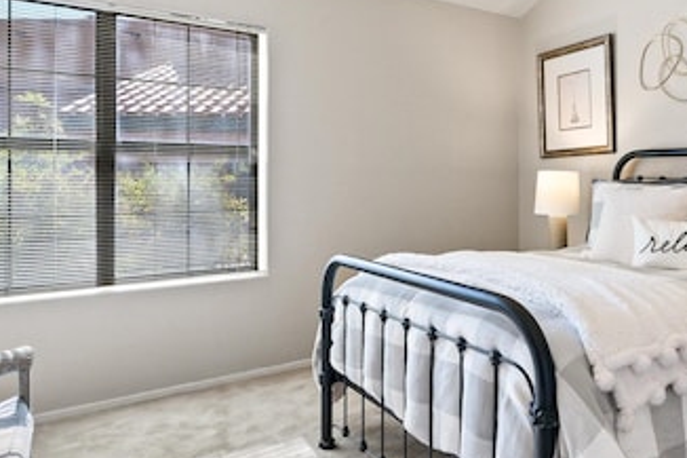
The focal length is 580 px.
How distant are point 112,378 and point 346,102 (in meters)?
1.95

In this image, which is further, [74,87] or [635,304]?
[74,87]

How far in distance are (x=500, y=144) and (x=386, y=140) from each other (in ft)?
3.25

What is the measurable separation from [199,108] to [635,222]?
241 cm

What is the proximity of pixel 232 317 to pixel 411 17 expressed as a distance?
2217 mm

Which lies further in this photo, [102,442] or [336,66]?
[336,66]

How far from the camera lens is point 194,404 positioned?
125 inches

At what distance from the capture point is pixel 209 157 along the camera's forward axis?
3452 millimetres

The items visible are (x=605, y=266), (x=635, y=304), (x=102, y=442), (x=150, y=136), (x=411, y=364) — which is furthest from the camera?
(x=150, y=136)

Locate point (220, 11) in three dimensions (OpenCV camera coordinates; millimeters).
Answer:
(-647, -1212, 3327)

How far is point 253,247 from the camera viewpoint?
142 inches

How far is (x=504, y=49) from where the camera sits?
13.6 ft

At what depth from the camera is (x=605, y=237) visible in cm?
263

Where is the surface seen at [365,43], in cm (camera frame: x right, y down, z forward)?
(16, -120, 368)

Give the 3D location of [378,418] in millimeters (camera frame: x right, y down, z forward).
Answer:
(185, 863, 2735)

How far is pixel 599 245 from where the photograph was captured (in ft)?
8.71

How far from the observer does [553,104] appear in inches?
153

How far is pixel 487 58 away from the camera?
13.4 ft

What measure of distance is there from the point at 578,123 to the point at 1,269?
130 inches

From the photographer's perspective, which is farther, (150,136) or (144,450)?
(150,136)

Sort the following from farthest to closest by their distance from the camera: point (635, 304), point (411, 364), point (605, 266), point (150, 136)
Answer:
point (150, 136) > point (605, 266) > point (411, 364) > point (635, 304)

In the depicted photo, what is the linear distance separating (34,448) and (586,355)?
2.40m

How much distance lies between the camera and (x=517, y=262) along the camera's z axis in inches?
87.6
